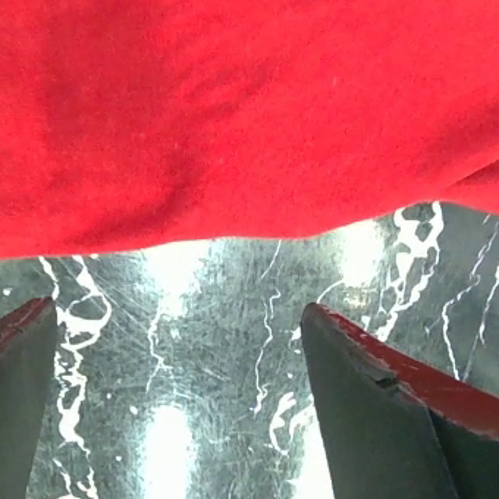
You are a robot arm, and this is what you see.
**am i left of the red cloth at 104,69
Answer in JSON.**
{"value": false}

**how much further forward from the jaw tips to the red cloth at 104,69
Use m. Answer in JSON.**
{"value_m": 0.098}

